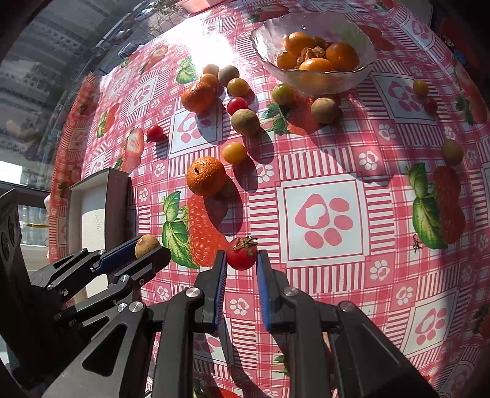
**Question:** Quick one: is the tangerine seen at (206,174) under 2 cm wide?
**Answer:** No

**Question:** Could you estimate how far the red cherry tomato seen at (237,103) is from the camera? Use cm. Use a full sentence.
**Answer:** In this image, the depth of the red cherry tomato seen at (237,103) is roughly 16.6 cm.

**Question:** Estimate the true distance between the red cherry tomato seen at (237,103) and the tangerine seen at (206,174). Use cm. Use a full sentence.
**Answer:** The distance of the red cherry tomato seen at (237,103) from the tangerine seen at (206,174) is about 8.1 cm.

